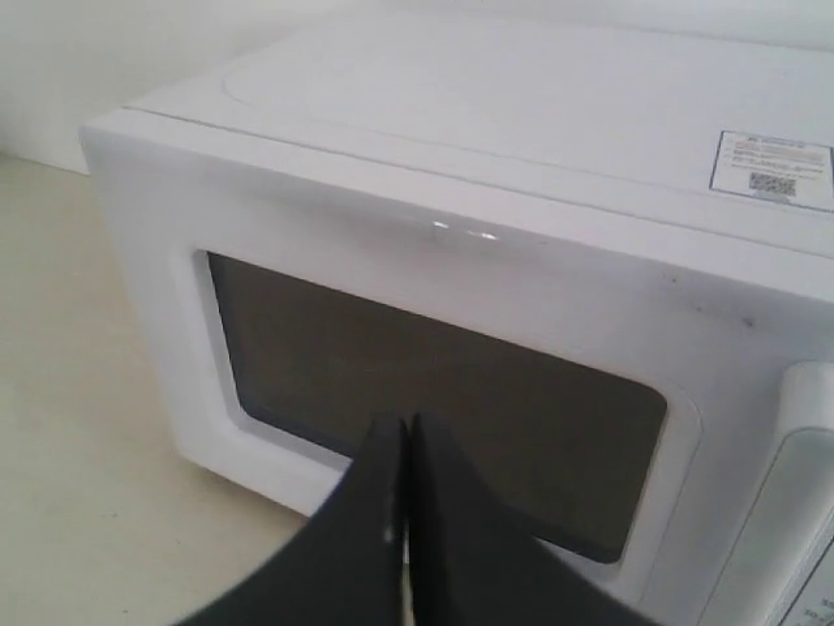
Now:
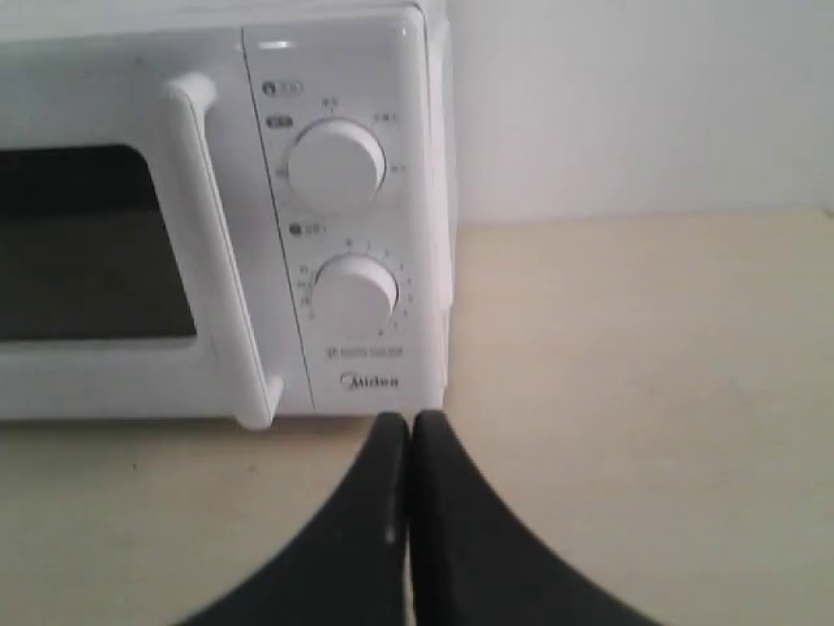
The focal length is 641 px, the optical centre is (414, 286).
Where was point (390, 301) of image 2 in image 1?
out of view
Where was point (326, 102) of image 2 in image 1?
out of view
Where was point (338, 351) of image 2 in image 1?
out of view
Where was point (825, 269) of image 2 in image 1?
out of view
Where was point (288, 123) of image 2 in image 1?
out of view
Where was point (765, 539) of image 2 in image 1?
out of view
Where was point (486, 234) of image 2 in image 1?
out of view
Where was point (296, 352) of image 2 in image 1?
out of view
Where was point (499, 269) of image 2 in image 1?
out of view
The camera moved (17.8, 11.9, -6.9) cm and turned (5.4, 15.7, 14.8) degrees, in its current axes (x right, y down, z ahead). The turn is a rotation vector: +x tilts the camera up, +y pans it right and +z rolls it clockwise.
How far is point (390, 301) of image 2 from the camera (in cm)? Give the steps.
Same point in image 1: out of view, so can't triangulate
Estimated depth ≈ 33.8 cm
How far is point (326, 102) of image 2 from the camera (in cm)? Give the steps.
Same point in image 1: out of view, so can't triangulate
Estimated depth ≈ 30.1 cm
